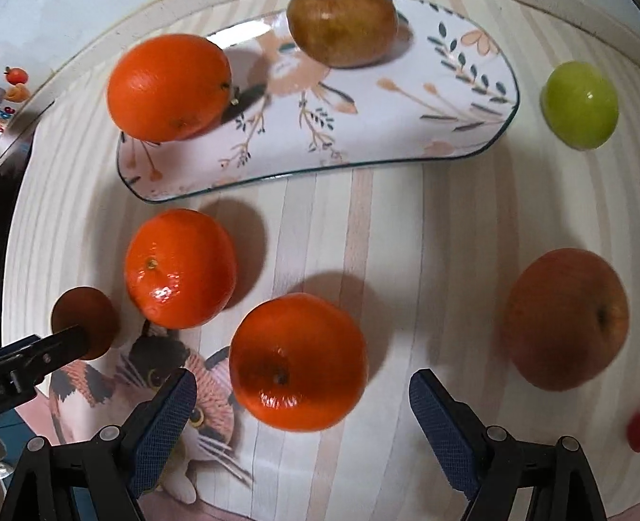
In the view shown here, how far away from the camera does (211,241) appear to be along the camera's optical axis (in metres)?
0.133

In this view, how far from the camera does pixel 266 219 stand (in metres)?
0.169

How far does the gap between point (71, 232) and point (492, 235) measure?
1.155 ft

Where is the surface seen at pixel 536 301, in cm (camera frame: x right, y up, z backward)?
(8.7, -1.3, -9.3)

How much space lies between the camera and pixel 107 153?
8.72 inches

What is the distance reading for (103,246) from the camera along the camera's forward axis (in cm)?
20.0

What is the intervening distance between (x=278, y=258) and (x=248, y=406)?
0.082 metres

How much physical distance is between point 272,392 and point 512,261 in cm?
13.7

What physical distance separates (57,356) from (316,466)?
159 mm

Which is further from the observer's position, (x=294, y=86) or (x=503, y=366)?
(x=294, y=86)

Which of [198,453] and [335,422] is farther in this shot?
[198,453]

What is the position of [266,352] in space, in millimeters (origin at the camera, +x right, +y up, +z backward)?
(-21, -36, -109)

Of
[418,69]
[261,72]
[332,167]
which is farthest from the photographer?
[261,72]

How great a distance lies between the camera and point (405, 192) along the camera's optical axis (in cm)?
15.4

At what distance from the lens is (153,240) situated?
12.5cm

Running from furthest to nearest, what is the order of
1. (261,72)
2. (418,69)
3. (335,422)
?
(261,72) → (418,69) → (335,422)

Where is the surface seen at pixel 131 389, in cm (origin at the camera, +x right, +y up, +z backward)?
(-14.1, -9.4, -17.3)

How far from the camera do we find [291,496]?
137 mm

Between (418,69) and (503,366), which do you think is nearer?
(503,366)

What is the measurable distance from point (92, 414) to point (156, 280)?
190 millimetres

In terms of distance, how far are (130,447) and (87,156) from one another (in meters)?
0.317

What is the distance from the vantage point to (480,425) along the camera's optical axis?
0.070 metres

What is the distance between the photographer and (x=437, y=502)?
11.8cm
